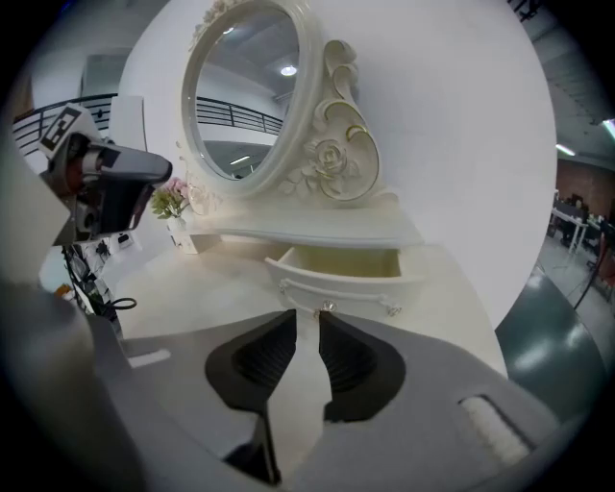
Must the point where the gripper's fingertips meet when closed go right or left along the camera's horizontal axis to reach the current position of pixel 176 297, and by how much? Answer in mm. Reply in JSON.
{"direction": "left", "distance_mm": 273}

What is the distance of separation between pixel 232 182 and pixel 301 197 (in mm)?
225

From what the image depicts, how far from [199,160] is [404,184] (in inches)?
23.46

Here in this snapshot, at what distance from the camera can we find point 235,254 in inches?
15.01

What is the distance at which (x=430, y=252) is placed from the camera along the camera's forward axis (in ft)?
0.829

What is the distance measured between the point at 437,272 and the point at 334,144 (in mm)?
283

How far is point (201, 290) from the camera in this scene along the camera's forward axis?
251 millimetres

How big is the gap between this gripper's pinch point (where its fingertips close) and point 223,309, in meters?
0.170

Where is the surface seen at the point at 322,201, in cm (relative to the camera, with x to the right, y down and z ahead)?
(3.1, -8.3, 29.2)

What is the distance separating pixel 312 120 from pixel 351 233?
0.219 meters

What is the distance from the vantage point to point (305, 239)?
0.184 m

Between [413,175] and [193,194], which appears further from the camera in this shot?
[193,194]

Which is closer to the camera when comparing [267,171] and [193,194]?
[267,171]

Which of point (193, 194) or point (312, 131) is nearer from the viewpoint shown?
point (312, 131)

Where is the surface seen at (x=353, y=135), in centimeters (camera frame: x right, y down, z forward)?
(7.7, -18.1, 20.8)

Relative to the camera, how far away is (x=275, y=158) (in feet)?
0.891

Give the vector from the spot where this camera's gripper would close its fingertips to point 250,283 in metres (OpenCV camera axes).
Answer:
(-0.100, 0.027, 0.150)

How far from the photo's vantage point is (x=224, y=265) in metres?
0.333

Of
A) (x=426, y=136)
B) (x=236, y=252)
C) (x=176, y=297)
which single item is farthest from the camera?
(x=236, y=252)

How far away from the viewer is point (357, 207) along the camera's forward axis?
26.8cm

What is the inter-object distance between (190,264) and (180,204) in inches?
14.30

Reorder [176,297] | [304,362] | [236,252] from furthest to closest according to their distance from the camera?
[236,252] > [176,297] > [304,362]

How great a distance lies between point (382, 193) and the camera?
234mm

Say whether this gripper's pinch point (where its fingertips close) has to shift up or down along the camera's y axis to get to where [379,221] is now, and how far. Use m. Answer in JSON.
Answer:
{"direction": "up", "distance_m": 0.082}

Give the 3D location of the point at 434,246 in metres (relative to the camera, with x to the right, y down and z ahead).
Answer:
(0.286, 0.011, 0.265)

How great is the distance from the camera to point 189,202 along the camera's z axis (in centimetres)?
49.7

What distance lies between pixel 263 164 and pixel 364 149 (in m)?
0.209
